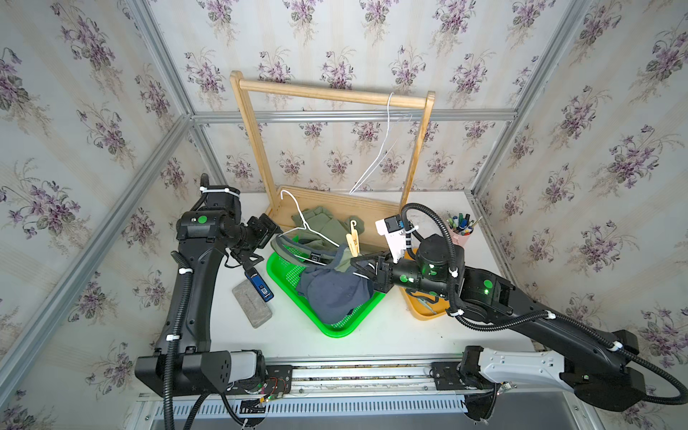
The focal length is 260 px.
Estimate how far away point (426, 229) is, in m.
1.106
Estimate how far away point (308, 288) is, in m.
0.822
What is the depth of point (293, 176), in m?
1.211
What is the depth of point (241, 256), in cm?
63.3
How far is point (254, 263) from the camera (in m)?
0.664
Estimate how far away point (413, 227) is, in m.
0.508
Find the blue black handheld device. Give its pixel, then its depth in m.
(267, 296), 0.883 m
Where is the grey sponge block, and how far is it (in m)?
(258, 311), 0.842 m
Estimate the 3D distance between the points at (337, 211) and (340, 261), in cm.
57.9
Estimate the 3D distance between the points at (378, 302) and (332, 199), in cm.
51.5
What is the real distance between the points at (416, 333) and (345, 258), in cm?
43.4
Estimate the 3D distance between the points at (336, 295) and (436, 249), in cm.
47.0
